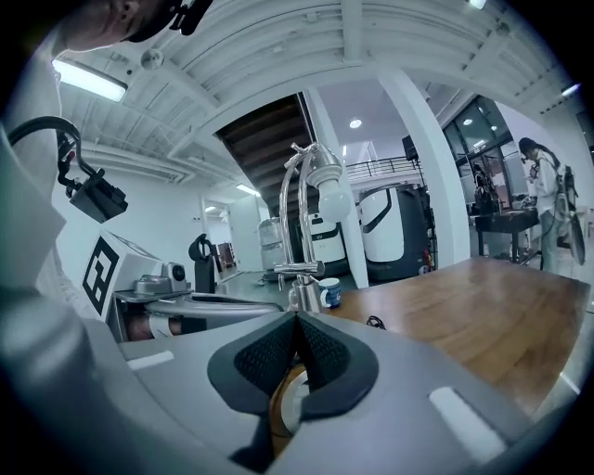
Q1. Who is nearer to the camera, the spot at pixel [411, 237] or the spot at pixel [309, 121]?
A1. The spot at pixel [411, 237]

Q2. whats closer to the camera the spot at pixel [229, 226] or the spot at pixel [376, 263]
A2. The spot at pixel [376, 263]

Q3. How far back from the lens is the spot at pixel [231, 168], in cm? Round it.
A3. 248 cm

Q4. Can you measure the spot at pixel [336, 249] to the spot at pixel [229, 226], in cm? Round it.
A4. 280 cm

